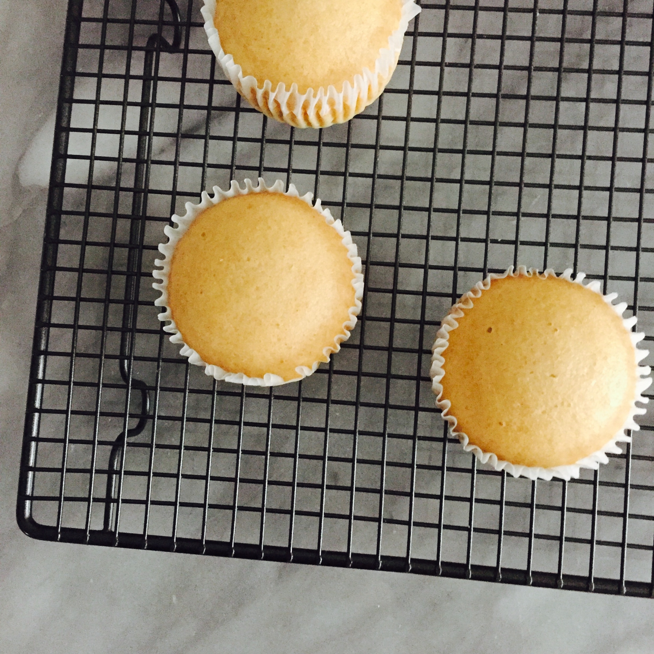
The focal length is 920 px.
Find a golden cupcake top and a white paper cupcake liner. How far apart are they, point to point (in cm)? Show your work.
Golden cupcake top: at (540, 372), depth: about 27.2 cm
White paper cupcake liner: at (533, 469), depth: about 28.6 cm
Offset across the image: about 3.1 cm
Depth offset = 28.6 - 27.2 = 1.4 cm
Total distance = sqrt(offset across the image^2 + depth offset^2) = sqrt(3.1^2 + 1.4^2) = 3.4 cm
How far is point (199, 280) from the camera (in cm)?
28.5
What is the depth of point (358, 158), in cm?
35.5
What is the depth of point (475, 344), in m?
0.28
